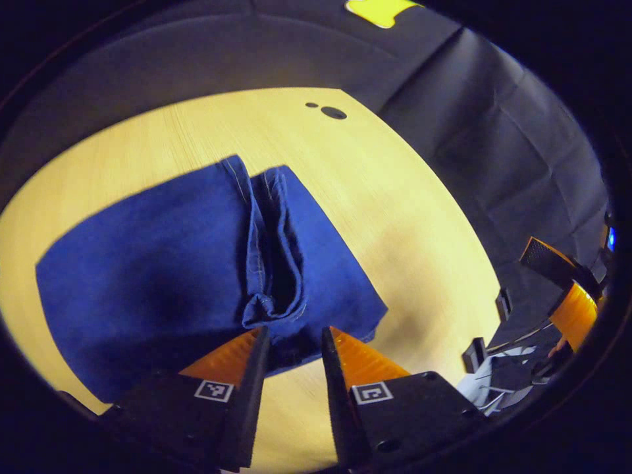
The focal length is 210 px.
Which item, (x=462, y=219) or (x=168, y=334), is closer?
(x=168, y=334)

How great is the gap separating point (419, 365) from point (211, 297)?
10.41 inches

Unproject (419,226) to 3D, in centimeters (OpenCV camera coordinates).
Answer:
(15.1, -1.8, 28.2)

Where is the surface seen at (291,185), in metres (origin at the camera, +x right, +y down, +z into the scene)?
(-0.026, -0.063, 0.219)

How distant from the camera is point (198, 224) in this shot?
0.17m

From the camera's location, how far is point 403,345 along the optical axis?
205mm

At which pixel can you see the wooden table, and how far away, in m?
(404, 217), 0.277 m

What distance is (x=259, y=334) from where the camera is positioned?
0.12 meters

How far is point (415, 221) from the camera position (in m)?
0.28

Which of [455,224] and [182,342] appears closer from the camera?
[182,342]

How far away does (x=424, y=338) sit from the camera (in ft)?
0.72

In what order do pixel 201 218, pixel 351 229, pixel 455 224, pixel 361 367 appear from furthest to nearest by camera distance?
pixel 455 224 → pixel 351 229 → pixel 201 218 → pixel 361 367

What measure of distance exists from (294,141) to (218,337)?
0.28 meters

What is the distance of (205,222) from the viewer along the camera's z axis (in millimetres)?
171

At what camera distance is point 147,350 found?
0.10m

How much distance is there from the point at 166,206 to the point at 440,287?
35.6cm

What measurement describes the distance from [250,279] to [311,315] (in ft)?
0.20

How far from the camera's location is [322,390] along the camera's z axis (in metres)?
0.16
